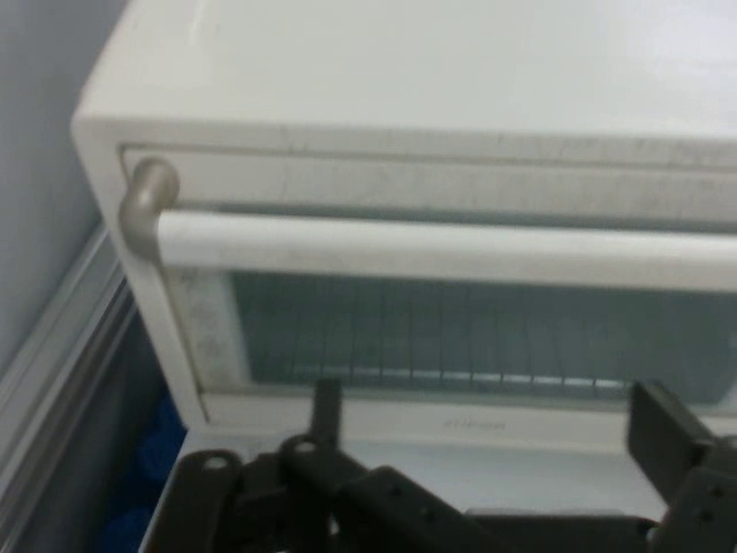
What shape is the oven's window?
Rectangular.
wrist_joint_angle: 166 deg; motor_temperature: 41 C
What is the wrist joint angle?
The wrist joint angle is 166 degrees.
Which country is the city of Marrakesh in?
Morocco.
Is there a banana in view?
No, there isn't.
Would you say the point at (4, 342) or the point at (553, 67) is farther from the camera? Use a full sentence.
Given the point at (4, 342) and the point at (553, 67), the farther one from the lens is the point at (4, 342).
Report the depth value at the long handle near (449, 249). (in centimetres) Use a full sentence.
The long handle near (449, 249) is at a depth of 30.7 cm.
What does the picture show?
A white toaster oven with a closed glass door, seen from above with dark gripper parts in the foreground.
